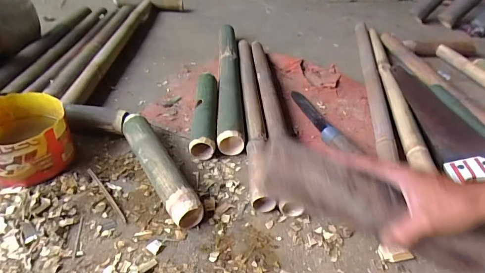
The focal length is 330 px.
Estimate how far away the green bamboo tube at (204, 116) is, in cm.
75.3
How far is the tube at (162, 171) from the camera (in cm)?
60.9
